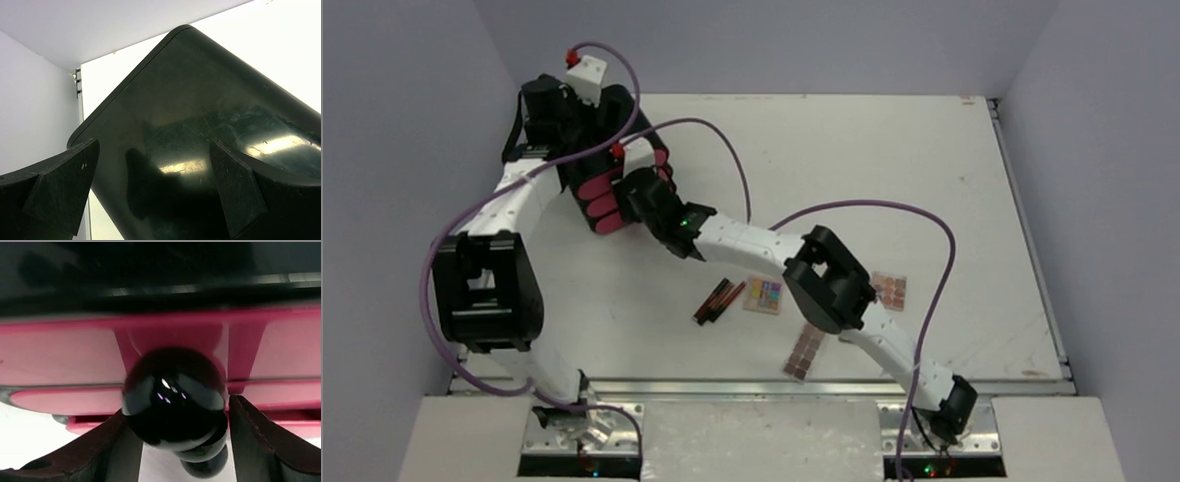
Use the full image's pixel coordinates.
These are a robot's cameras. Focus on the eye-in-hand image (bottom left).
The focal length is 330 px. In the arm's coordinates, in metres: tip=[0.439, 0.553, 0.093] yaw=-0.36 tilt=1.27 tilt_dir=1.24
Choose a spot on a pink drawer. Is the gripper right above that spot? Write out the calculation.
Pink drawer: pixel (18, 357)
Spot straight below the gripper: (184, 406)
Gap right in the image ≈ -0.046 m
Gap up in the image ≈ 0.003 m
Image right, in the arm's axes = (cos(yaw), sin(yaw)) = (cos(-0.36), sin(-0.36)) = (0.936, -0.352)
Image up, in the arm's axes = (-sin(yaw), cos(yaw)) = (0.352, 0.936)
Move = gap right × image right + gap up × image up = -0.046 × (0.936, -0.352) + 0.003 × (0.352, 0.936) = (-0.042, 0.019) m
Goal = tip + move = (0.439, 0.553) + (-0.042, 0.019) = (0.397, 0.572) m
Length of the move = √((-0.042)² + 0.019²) = 0.046 m
Lined up (within 0.02 m)? 0.046 ≥ 0.02, so no
